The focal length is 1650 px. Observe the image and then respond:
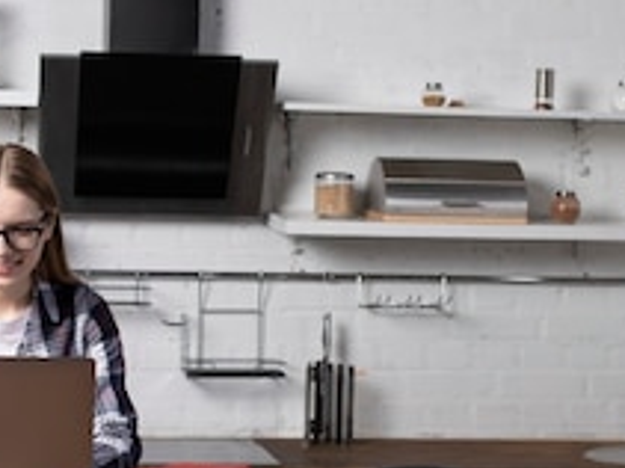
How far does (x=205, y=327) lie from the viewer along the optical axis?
15.6ft

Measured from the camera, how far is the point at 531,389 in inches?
194

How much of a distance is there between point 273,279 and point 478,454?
2.50 feet

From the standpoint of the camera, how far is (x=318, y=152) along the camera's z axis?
4.78 m

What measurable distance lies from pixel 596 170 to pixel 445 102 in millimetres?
555

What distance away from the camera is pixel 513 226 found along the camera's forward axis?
4571 millimetres

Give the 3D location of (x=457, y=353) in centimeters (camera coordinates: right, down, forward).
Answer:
(42, 35, 489)

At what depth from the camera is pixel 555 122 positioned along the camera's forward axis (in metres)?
4.92

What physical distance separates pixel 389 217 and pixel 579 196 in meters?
0.70

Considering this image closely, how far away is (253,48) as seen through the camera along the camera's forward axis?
4726 millimetres

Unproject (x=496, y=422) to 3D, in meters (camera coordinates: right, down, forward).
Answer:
(0.54, 0.55, 4.92)

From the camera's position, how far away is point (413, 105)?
15.6 ft

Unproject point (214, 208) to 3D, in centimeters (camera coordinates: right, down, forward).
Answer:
(-27, -7, 462)

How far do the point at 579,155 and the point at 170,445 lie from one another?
58.8 inches

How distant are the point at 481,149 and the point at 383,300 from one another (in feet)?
1.74

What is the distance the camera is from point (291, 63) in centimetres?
474

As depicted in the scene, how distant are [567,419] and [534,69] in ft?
3.41

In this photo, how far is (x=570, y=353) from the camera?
496cm
